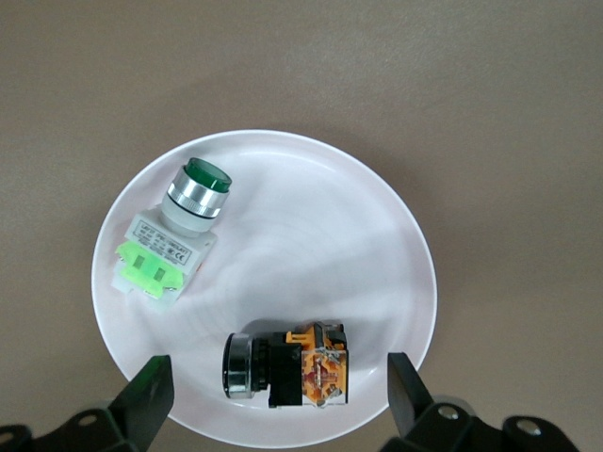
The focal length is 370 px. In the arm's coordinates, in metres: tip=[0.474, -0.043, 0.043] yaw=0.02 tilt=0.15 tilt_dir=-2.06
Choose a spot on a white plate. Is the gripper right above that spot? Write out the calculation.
White plate: at (318, 244)
Going straight down, the gripper lands at: (290, 308)
Gap right in the image ≈ 0.017 m
Gap up in the image ≈ 0.040 m
Image right, in the arm's axes = (cos(yaw), sin(yaw)) = (cos(0.02), sin(0.02)) = (1.000, 0.020)
Image up, in the arm's axes = (-sin(yaw), cos(yaw)) = (-0.020, 1.000)
Move = gap right * image right + gap up * image up = 0.017 * (1.000, 0.020) + 0.040 * (-0.020, 1.000) = (0.016, 0.040) m
New position = tip + move = (0.474, -0.043) + (0.016, 0.040) = (0.490, -0.003) m
Distance to move = sqrt(0.016^2 + 0.040^2) = 0.043 m
Lined up (within 0.02 m)? 0.043 >= 0.02, so no
